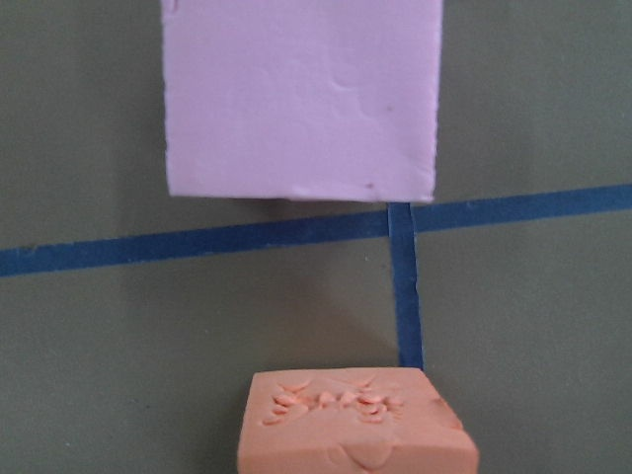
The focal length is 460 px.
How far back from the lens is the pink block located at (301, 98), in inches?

It's roughly 4.1 in from the lens.

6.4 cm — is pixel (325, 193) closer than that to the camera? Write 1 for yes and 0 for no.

0

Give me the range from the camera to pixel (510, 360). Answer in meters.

Close to 0.180 m.

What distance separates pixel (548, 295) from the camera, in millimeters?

Close to 177 mm.

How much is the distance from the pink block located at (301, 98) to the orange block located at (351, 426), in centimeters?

approx 8.6 cm

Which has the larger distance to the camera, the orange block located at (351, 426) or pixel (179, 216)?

Looks like pixel (179, 216).

